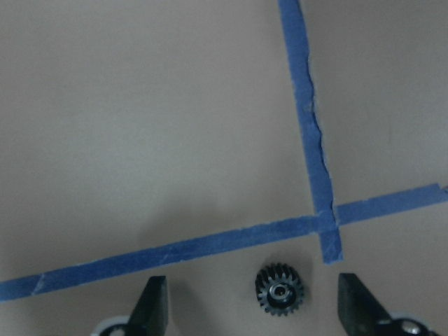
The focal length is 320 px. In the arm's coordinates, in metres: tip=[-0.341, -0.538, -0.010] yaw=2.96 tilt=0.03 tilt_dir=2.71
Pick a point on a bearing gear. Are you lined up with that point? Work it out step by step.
Bearing gear: pixel (278, 287)
Spot straight below the gripper: (251, 285)
Offset right in the picture ≈ 0.013 m
Offset up in the picture ≈ 0.002 m
Picture right, in the arm's axes = (cos(yaw), sin(yaw)) = (cos(2.96), sin(2.96)) = (-0.984, 0.181)
Picture up, in the arm's axes = (-sin(yaw), cos(yaw)) = (-0.181, -0.984)
Move = offset right × picture right + offset up × picture up = 0.013 × (-0.984, 0.181) + 0.002 × (-0.181, -0.984) = (-0.013, 0.000) m
Goal = tip + move = (-0.341, -0.538) + (-0.013, 0.000) = (-0.354, -0.538) m
Distance to move = √((-0.013)² + 0.000²) = 0.013 m
Lined up (within 0.02 m)? 0.013 < 0.02, so yes
